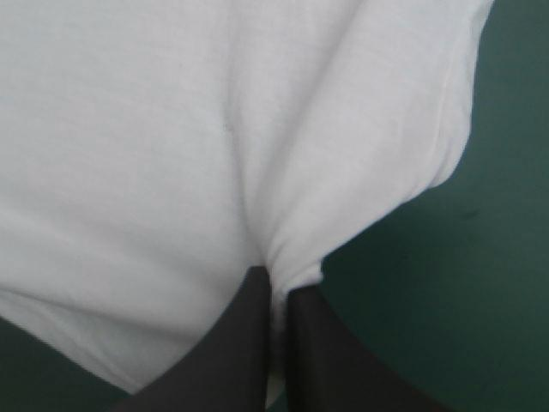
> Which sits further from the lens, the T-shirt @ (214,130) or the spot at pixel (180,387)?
T-shirt @ (214,130)
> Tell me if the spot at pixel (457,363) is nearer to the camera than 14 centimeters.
No
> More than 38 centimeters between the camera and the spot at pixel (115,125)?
No
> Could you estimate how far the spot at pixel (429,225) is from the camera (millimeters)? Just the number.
171
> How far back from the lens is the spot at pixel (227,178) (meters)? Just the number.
0.173
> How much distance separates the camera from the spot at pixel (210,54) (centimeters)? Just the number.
17.6
